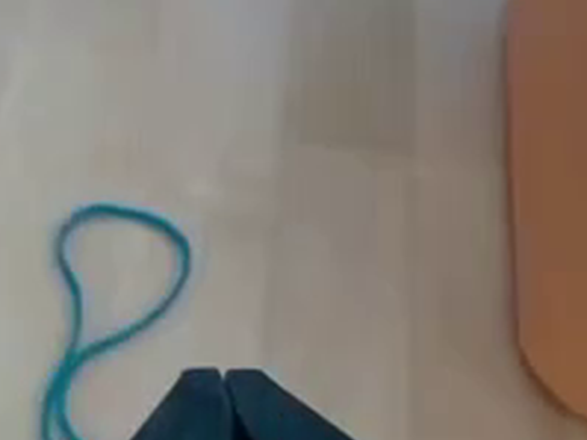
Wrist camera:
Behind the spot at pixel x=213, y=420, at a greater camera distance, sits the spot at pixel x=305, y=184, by 0.232m.
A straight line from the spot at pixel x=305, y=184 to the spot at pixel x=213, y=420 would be 0.234m long.
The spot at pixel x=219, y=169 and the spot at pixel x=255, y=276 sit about 0.039m from each other.
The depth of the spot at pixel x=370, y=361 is 0.295m.
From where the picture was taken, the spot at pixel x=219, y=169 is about 0.315m away.
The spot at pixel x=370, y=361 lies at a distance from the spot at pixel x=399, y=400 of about 0.014m.
